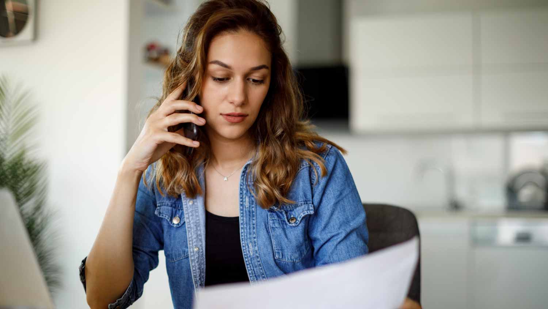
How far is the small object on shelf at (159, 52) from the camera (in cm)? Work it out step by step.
Edge pixels: (144, 54), (171, 54)
Real span ≈ 16.7 cm
Span in the image = 171 − 144 = 27 px
Focal length ≈ 450 px
Depth = focal length × real span ÷ span in the image = 450 × 16.7 ÷ 27 = 278.3 cm
